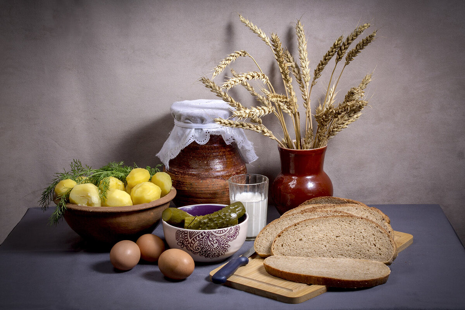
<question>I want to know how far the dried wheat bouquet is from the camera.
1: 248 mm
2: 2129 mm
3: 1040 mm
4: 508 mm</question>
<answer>3</answer>
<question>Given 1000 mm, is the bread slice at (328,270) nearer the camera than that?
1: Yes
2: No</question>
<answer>1</answer>
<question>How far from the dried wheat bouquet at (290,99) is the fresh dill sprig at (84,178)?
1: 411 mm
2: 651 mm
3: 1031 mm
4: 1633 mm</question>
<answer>1</answer>
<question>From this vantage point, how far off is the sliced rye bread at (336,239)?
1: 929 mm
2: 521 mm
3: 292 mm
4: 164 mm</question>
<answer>1</answer>
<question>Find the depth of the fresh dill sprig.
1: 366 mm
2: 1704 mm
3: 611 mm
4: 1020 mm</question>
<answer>4</answer>
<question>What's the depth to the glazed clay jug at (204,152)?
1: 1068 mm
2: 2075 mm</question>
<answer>1</answer>
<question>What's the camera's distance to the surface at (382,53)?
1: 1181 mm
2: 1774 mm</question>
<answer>1</answer>
